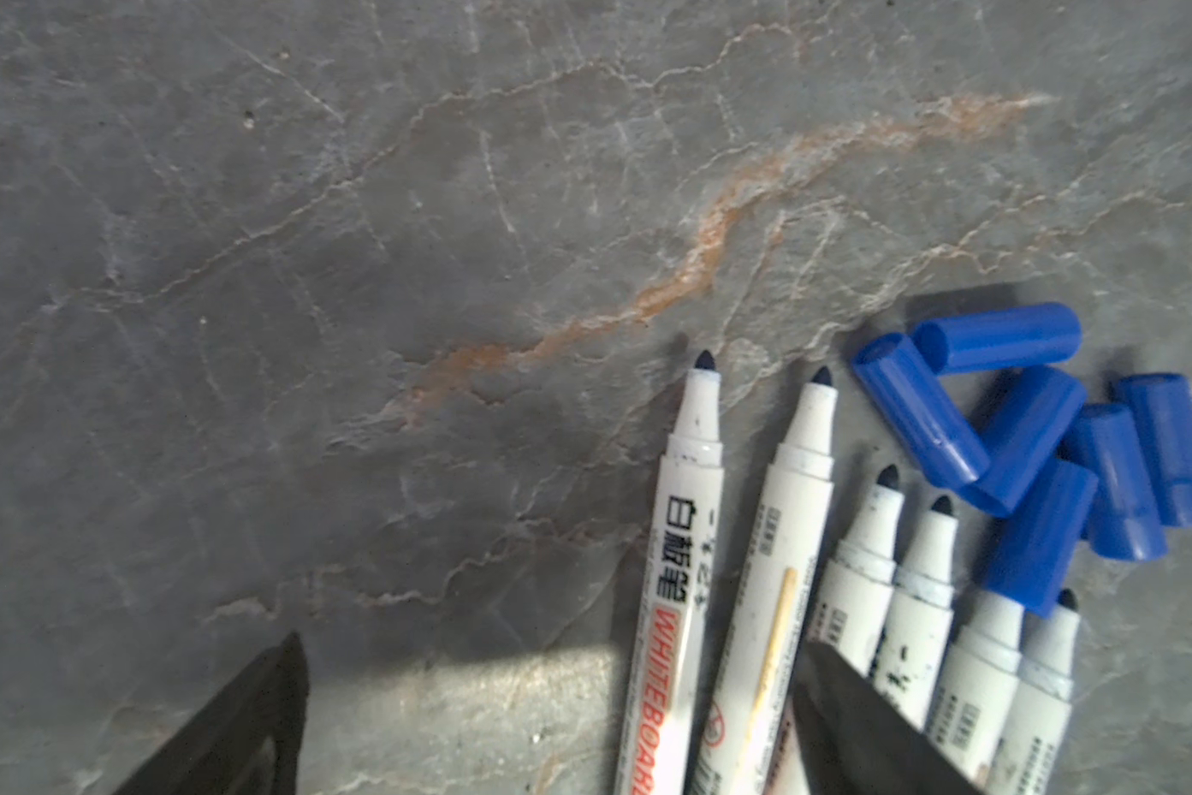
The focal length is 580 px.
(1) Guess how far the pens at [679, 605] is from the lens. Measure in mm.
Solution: 128 mm
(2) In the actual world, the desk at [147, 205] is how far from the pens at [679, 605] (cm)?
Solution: 13.8 cm
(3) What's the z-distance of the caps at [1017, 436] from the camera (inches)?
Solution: 5.3 in
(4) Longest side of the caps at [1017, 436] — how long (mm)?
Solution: 36 mm
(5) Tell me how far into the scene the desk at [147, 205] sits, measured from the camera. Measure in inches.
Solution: 4.7 in
